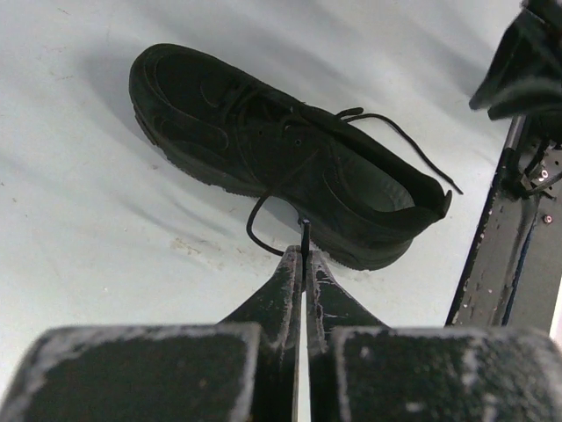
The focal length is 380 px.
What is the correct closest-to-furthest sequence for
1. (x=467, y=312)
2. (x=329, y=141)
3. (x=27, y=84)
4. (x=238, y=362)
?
(x=238, y=362) → (x=329, y=141) → (x=27, y=84) → (x=467, y=312)

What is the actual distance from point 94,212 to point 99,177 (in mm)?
30

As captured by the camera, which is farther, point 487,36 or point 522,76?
point 487,36

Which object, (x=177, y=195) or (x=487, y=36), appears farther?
(x=487, y=36)

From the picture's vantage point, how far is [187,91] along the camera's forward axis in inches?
11.59

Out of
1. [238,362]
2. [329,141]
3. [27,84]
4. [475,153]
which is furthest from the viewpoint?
[475,153]

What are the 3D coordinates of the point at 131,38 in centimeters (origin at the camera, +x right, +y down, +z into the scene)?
(-14.0, -16.2, 36.5)

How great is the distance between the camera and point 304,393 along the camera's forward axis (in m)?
0.07

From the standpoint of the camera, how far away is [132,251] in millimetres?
319

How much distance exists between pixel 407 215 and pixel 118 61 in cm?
29.1

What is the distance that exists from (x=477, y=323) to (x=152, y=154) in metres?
0.36

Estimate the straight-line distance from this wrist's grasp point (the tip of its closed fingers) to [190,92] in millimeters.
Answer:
197

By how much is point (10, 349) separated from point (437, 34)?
548 millimetres

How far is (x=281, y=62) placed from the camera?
401 mm

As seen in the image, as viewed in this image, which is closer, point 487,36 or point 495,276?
point 495,276

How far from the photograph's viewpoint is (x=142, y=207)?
1.082ft

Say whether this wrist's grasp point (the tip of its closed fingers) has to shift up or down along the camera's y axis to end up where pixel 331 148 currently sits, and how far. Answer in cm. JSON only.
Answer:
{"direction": "up", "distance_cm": 6.2}

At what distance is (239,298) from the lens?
0.33 metres

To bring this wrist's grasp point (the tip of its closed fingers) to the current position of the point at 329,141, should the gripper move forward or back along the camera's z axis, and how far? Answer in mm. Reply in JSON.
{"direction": "forward", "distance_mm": 116}

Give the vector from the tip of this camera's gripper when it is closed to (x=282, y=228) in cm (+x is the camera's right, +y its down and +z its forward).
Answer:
(-0.8, -0.2, 20.7)

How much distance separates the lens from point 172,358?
3.3cm

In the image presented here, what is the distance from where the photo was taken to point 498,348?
3.2 cm

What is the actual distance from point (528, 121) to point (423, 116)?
15.6cm

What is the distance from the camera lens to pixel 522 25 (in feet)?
0.91

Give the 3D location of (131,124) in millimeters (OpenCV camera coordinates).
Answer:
(-132, -77, 345)

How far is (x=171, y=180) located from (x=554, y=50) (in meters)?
0.31

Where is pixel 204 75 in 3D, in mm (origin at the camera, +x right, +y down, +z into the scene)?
(-59, -106, 299)
